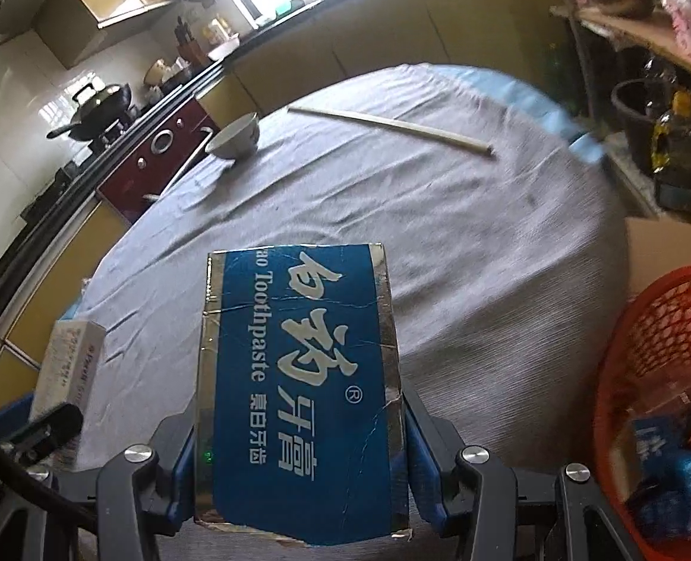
nearer to lens (pixel (196,338) / pixel (471,431)) = pixel (471,431)
nearer to lens (pixel (526,195) / pixel (138,266)) = pixel (526,195)
nearer to lens (pixel (139,439) / pixel (294,451)) = pixel (294,451)
pixel (174,398) range from camera (cm) = 29.7
line length pixel (138,266) to pixel (294,451) (cm) = 59.1
pixel (139,439) distance from pixel (196,338) (cm) = 11.9
real distance pixel (174,398) to pixel (526,195) (cm) = 35.0
